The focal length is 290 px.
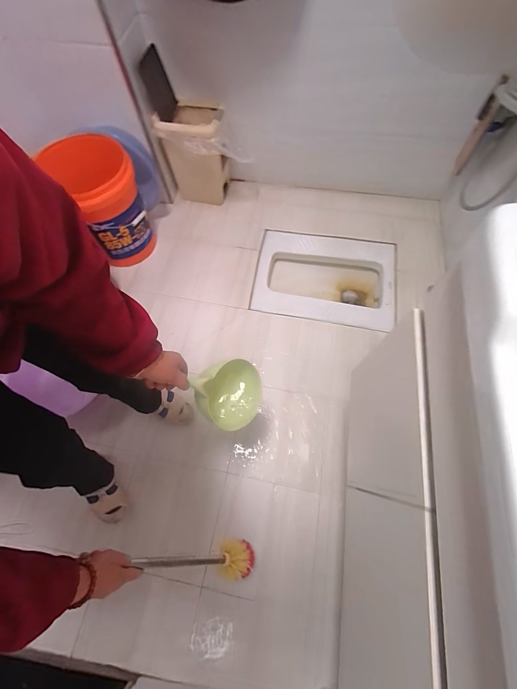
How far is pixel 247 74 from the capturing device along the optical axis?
1.07 metres

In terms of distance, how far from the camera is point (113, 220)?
102.6 cm

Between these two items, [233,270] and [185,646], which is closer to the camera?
[185,646]

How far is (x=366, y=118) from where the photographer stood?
42.28 inches

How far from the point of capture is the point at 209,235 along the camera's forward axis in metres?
1.37

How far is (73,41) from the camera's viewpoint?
905 mm

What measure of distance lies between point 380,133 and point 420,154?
193mm

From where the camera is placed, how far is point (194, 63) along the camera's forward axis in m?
1.01

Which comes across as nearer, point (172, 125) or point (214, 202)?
point (172, 125)

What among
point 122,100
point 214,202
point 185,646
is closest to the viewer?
point 185,646

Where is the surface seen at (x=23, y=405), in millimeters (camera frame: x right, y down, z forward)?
(-440, 114, 535)

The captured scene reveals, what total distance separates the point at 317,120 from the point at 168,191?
0.70m

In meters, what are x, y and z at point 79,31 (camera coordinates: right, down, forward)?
(-0.547, -0.958, 0.875)

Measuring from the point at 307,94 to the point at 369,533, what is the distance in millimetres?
1541

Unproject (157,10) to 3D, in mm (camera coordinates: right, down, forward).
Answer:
(-306, -1012, 865)

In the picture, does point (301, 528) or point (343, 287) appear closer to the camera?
point (301, 528)

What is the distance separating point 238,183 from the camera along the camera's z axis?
1454 millimetres

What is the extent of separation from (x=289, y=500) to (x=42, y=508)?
0.81m

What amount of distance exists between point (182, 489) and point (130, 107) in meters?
1.36

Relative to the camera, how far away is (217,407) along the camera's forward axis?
27.95 inches

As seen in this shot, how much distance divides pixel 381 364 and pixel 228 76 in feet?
4.03

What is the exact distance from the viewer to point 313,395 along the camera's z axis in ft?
3.34

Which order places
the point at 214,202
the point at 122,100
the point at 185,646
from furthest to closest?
the point at 214,202 > the point at 122,100 > the point at 185,646
